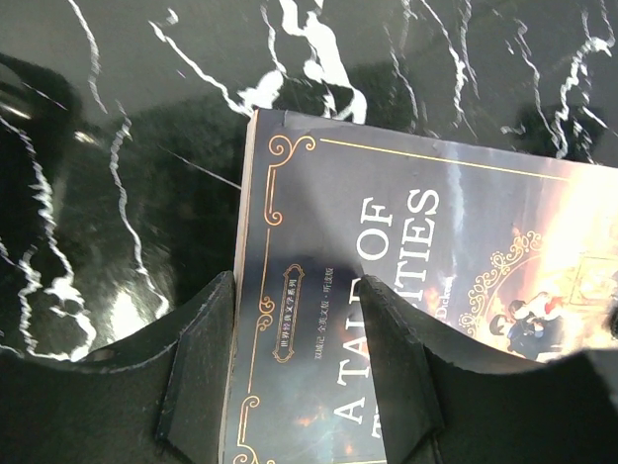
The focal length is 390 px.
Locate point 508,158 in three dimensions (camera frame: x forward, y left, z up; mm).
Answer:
(161, -84, 31)

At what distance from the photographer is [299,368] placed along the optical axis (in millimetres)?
149

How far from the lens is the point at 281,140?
13.5cm

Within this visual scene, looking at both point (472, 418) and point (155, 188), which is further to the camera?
point (155, 188)

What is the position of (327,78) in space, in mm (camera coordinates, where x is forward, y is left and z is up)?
(163, -8, 65)

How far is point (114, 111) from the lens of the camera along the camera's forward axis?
0.473ft

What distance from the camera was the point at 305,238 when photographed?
0.142 m

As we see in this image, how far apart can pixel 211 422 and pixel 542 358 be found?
15.8 centimetres

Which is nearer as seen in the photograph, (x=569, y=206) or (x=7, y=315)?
(x=7, y=315)

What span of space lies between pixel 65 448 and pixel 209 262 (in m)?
0.115

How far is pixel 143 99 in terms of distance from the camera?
14.6 centimetres

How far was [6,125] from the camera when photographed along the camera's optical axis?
13.6 cm

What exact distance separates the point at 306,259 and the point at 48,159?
10.1cm

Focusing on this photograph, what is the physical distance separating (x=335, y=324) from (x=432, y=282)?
0.145 feet

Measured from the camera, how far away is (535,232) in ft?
0.550

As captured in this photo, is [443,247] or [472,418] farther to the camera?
[443,247]

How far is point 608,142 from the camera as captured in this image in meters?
0.206

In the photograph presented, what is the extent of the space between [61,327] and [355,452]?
129 mm

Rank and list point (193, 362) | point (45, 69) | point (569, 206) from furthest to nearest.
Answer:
1. point (569, 206)
2. point (45, 69)
3. point (193, 362)

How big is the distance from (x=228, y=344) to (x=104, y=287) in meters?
0.061

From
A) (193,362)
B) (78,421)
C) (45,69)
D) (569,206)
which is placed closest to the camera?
(78,421)

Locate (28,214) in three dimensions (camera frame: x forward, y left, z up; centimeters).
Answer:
(14.0, 10.3, 0.7)

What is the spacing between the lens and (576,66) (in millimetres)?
195
